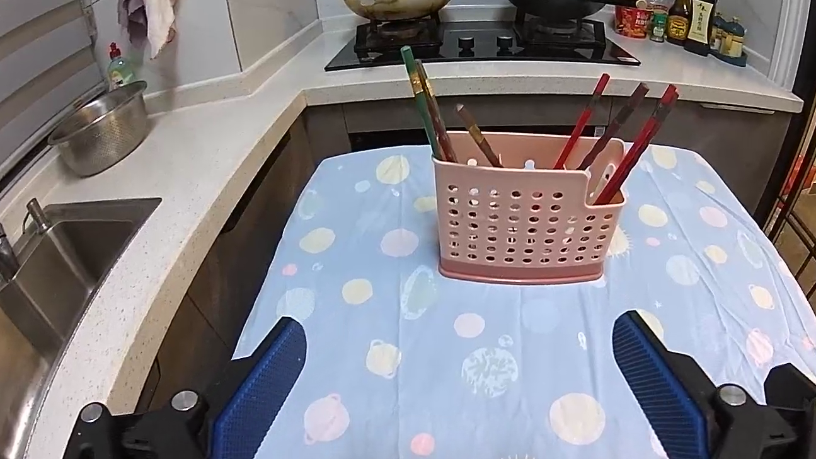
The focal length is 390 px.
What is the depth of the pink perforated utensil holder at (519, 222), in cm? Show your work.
Physical size ~ 17.7 cm
Edges: (437, 206), (620, 211)
Size in the image = sqrt((620 - 437)**2 + (211 - 206)**2) = 183 px
Depth = focal length * physical size / size in the image = 390 * 17.7 / 183 = 37.7 cm
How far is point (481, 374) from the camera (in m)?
0.32
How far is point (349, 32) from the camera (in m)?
1.17
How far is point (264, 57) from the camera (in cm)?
81.7
